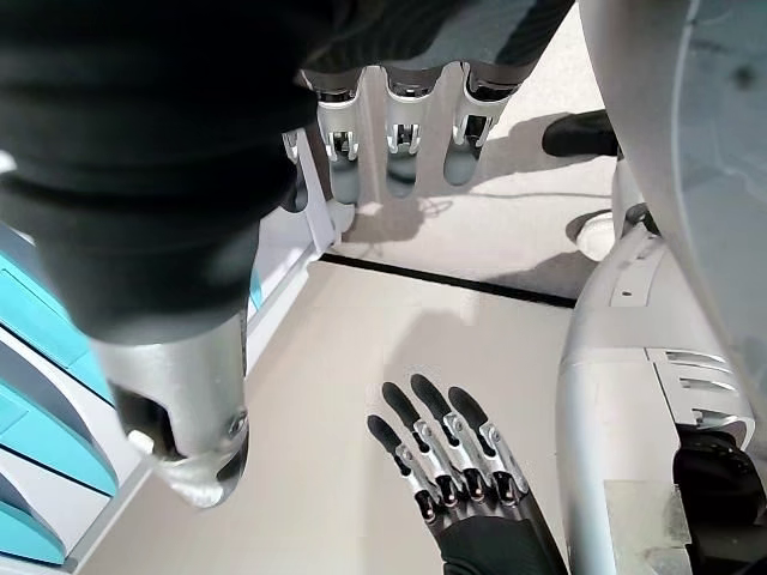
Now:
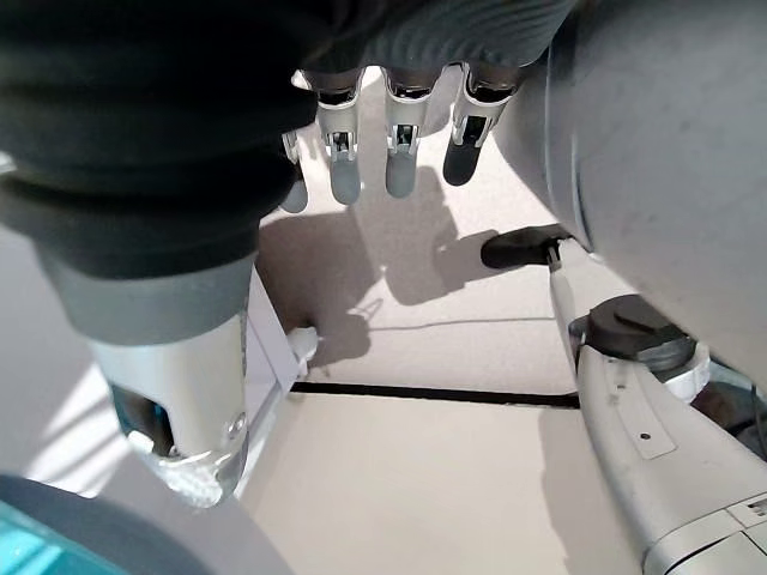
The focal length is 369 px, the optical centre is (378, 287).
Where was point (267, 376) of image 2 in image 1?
[303, 237]
